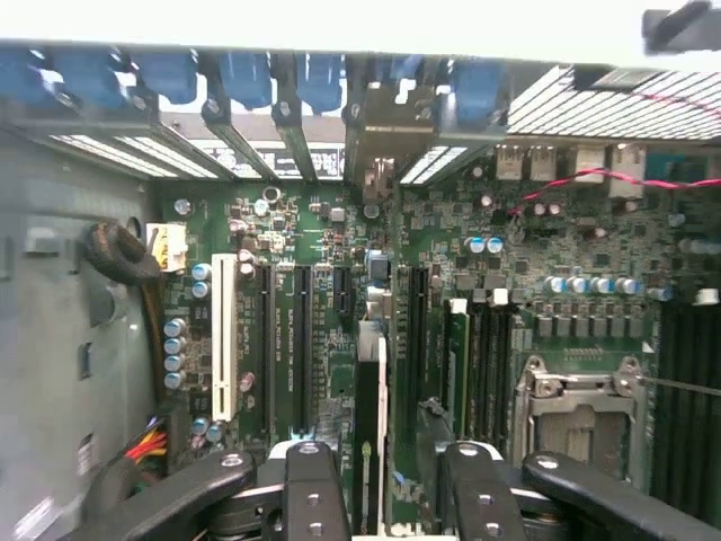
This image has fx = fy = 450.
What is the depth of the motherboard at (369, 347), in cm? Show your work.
Real span ≈ 27.3 cm
Edges: (167, 370), (661, 315)
Span in the image = √((661 − 167)² + (370 − 315)²) = 497 px
Distance = focal length × real span ÷ span in the image = 450 × 27.3 ÷ 497 = 24.7 cm
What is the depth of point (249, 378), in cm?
23.6
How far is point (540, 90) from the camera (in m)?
0.146
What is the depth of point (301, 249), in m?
0.238
